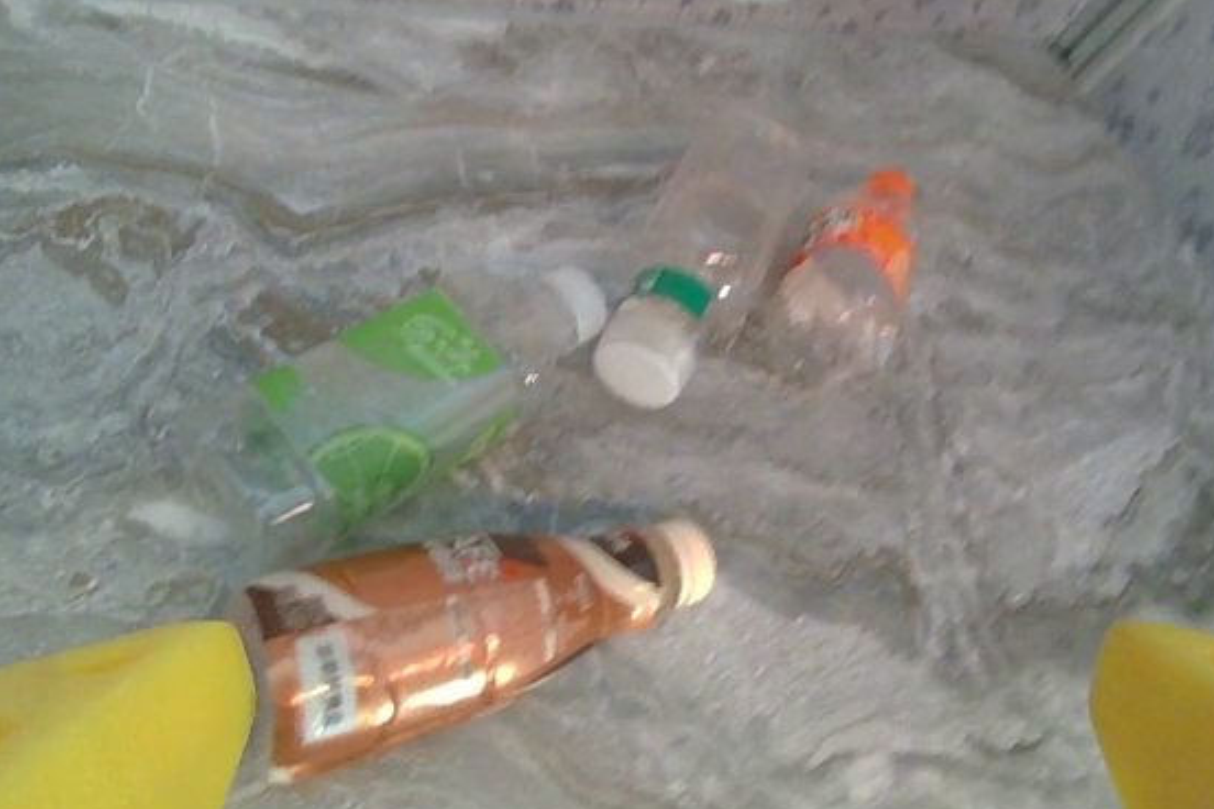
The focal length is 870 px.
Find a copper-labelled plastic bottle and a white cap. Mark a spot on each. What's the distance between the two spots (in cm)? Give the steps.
Copper-labelled plastic bottle: at (374, 649), depth ≈ 23.9 cm
White cap: at (643, 359), depth ≈ 34.8 cm
Difference across the image ≈ 10.8 cm
Depth difference = 34.8 − 23.9 = 10.9 cm
Distance = √(difference across the image² + depth difference²) = √(10.8² + 10.9²) = 15.3 cm
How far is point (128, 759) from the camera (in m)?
0.075
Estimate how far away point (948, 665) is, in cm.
37.9
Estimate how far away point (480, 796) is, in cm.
28.5
